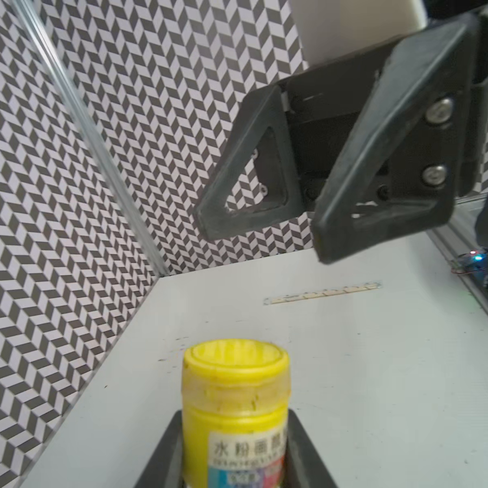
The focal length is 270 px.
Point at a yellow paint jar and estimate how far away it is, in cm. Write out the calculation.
Location: (236, 371)
Edges: (182, 413), (287, 413)
Size in pixels = 287 - 182 = 105 px
Actual size ≈ 2.9 cm
Depth = focal length * actual size / size in pixels = 270 * 2.9 / 105 = 7.5 cm
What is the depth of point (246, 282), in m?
0.650
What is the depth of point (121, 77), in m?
0.631
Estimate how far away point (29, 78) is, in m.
0.567
